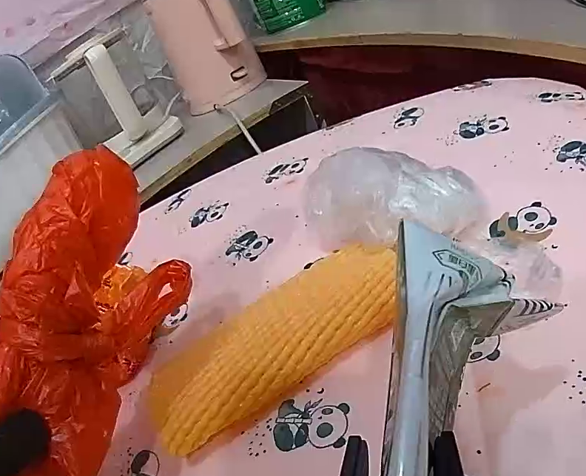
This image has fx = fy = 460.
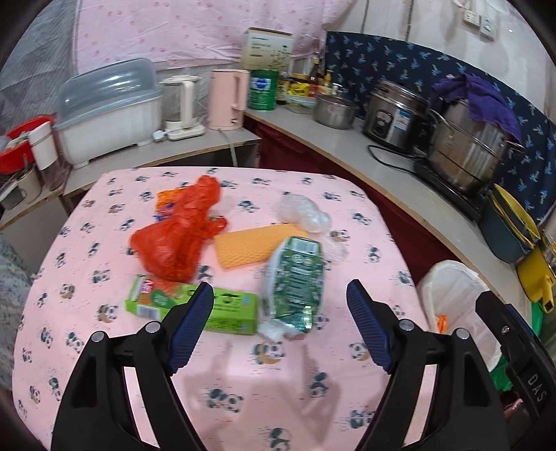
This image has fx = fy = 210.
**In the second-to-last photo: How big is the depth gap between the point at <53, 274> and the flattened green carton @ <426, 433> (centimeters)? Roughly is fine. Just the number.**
8

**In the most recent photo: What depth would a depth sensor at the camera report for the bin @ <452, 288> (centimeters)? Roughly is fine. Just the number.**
35

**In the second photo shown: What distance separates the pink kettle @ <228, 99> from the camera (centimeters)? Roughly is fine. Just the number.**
67

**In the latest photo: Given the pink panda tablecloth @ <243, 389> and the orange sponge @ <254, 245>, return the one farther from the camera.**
orange sponge

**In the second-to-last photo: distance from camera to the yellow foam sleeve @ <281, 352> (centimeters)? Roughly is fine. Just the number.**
20

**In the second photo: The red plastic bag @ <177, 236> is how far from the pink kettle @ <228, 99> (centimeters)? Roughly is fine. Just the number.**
64

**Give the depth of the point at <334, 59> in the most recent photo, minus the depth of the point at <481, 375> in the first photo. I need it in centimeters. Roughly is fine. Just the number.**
78

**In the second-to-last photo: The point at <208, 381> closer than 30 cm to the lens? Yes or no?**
Yes

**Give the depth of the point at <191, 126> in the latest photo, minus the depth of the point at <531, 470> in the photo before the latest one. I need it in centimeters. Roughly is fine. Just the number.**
55

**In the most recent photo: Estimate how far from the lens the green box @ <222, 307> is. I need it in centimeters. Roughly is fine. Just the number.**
22

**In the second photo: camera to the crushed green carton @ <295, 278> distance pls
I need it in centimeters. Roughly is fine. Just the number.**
25

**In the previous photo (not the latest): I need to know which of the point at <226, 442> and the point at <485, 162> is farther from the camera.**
point at <485, 162>

